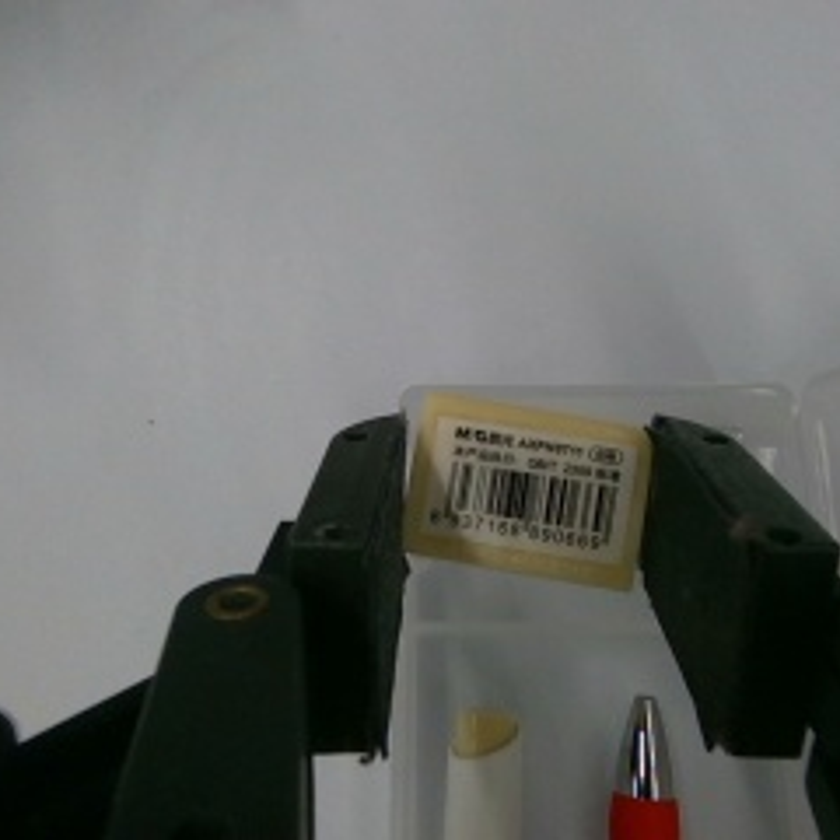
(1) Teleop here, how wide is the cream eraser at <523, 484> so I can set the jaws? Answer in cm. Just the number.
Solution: 1.8
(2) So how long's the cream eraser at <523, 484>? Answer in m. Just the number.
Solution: 0.027
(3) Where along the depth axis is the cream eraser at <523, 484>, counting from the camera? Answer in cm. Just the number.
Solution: 8.6
